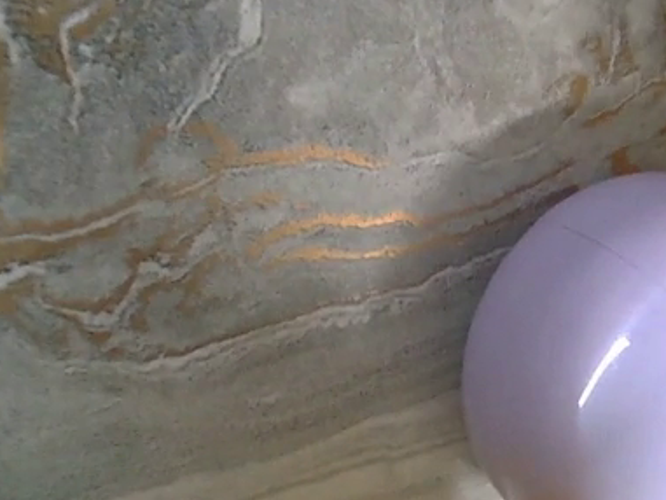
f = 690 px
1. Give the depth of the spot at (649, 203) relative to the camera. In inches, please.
2.9 inches
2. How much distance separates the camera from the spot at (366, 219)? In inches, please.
3.2 inches
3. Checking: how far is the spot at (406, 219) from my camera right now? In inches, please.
3.3 inches
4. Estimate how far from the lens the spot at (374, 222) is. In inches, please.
3.2 inches
